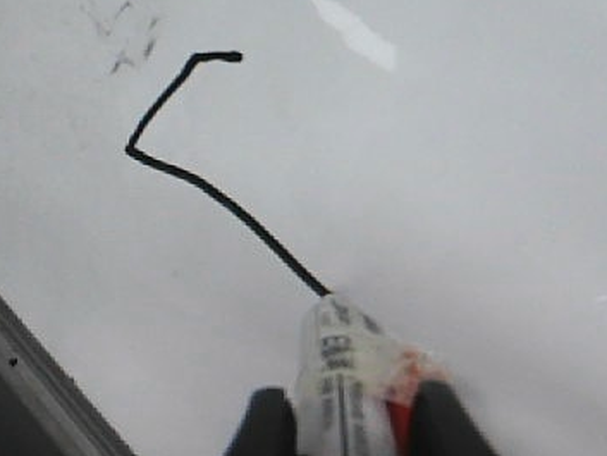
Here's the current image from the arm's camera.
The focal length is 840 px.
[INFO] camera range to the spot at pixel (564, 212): 0.180m.
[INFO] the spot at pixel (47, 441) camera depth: 0.271m.
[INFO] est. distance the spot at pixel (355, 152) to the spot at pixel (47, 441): 0.140m.
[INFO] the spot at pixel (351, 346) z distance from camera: 0.165m.
